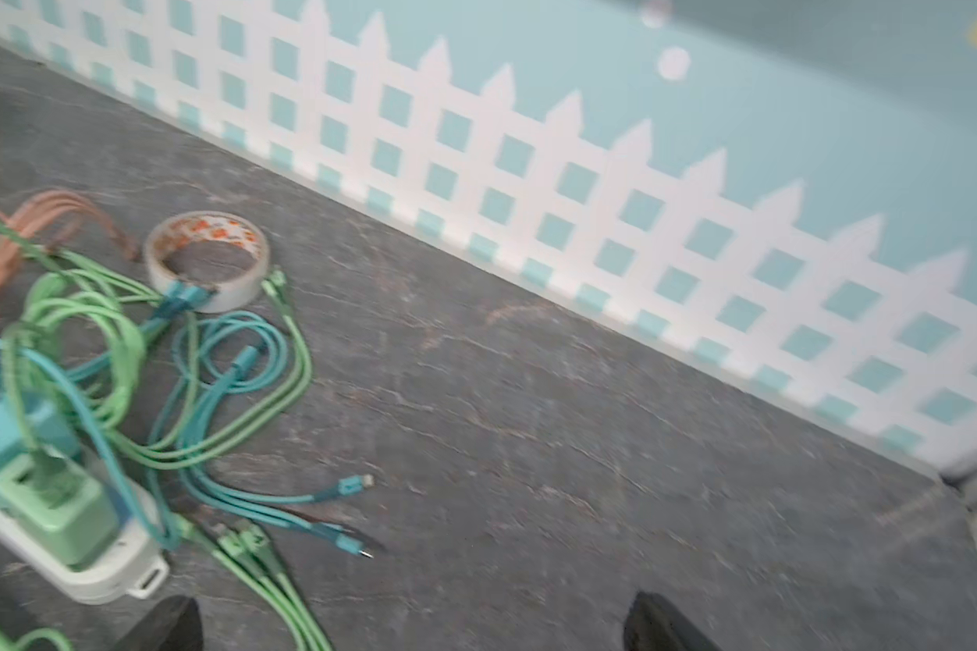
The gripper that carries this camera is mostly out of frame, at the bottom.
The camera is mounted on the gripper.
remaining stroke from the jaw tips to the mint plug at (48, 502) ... 106 mm
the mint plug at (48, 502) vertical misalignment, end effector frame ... 68 mm down
